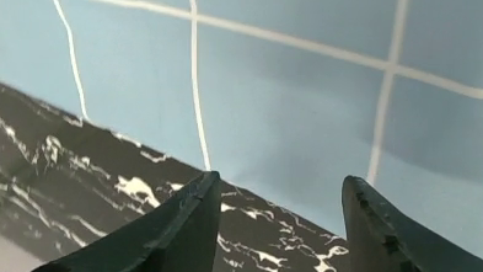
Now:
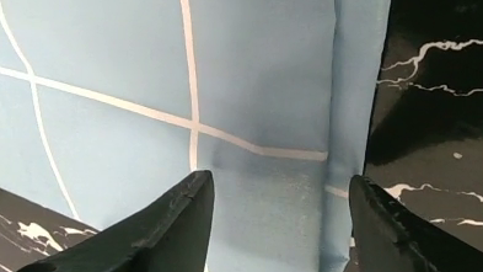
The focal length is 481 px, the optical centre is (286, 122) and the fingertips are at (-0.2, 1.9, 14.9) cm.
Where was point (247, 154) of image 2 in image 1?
[450, 97]
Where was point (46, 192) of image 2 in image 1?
[177, 139]
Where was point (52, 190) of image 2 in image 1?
[186, 136]
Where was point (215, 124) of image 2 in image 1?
[418, 66]
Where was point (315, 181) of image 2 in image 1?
out of view
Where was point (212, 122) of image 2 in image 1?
[413, 63]
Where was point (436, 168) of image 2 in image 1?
out of view
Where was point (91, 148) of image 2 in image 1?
[247, 93]
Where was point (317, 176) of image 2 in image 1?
out of view
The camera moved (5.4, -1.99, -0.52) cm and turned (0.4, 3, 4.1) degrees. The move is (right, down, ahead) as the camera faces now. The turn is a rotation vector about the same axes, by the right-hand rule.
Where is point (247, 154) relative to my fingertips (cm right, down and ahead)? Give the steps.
In image 1: (450, 97)
Lens distortion: small
Corrected for the turn = (450, 97) rotated by (-0.4, -3, -4.1) degrees = (420, 90)
Disparity in x = 420 - 247 = 173 px
Pixels from centre = 420 - 286 = 134 px
Depth = (focal length * move right - pixels from centre * move ahead) / disparity = (481 * 5.4 - 134 * (-0.52)) / 173 = (2597.4 - (-69.68)) / 173 = 2667.08 / 173 = 15.4 cm
Right of the camera = (x - centre x) * depth / focal length = (247 - 286) * 15.4 / 481 = -1.2 cm
Down from the camera = (y - centre y) * depth / focal length = (154 - 122) * 15.4 / 481 = 1.0 cm
From the fingertips = (right, down, depth) - fingertips = (-1.2, 1.0, 15.4) - (-0.2, 1.9, 14.9) = (-1.0, -0.9, 0.5) cm
Is that point where the fingertips would close? maybe
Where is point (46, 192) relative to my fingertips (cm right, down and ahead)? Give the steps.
In image 1: (177, 139)
Lens distortion: small
Corrected for the turn = (177, 139) rotated by (-0.4, -3, -4.1) degrees = (152, 151)
Disparity in x = 152 - 46 = 106 px
Pixels from centre = 152 - 286 = -134 px
Depth = (focal length * move right - pixels from centre * move ahead) / disparity = (481 * 5.4 - (-134) * (-0.52)) / 106 = (2597.4 - 69.68) / 106 = 2527.72 / 106 = 23.8 cm
Right of the camera ≈ -12.0 cm
Down from the camera ≈ 3.5 cm
From the fingertips = (right, down, depth) - fingertips = (-12.0, 3.5, 23.8) - (-0.2, 1.9, 14.9) = (-11.8, 1.6, 8.9) cm
Is that point where the fingertips would close? no
